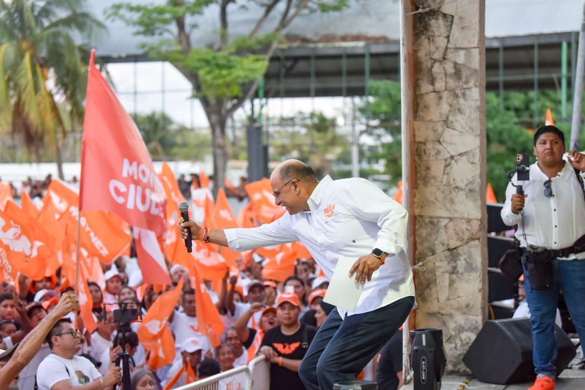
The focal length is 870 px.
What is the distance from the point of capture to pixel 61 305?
15.8 ft

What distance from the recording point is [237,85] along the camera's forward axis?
90.4 feet

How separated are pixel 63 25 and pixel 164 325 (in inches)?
877

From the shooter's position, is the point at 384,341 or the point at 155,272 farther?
the point at 155,272

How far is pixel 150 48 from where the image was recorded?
92.2ft

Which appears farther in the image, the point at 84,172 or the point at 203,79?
the point at 203,79

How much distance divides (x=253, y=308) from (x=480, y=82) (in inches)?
152

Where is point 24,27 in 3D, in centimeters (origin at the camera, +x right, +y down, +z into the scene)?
(-864, -541, 2803)

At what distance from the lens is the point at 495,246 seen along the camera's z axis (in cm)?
881

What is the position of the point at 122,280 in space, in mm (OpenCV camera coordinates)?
(-2206, 1106, 11272)

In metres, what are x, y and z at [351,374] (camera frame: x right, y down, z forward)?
(0.33, 1.00, 4.86)

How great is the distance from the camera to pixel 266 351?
278 inches

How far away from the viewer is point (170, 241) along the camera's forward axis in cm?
1195

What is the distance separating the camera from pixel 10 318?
8994mm

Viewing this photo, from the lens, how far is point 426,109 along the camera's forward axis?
22.5 feet

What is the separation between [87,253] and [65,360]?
431 centimetres

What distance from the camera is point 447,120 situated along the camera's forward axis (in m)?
6.78

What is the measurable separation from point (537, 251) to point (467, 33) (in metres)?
1.83

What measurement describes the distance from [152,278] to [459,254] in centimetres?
329

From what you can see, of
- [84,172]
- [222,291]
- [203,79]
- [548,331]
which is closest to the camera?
[548,331]

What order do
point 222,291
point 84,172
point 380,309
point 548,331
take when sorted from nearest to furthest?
1. point 380,309
2. point 548,331
3. point 84,172
4. point 222,291

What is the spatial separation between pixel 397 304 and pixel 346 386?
0.83m

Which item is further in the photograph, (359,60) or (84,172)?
(359,60)
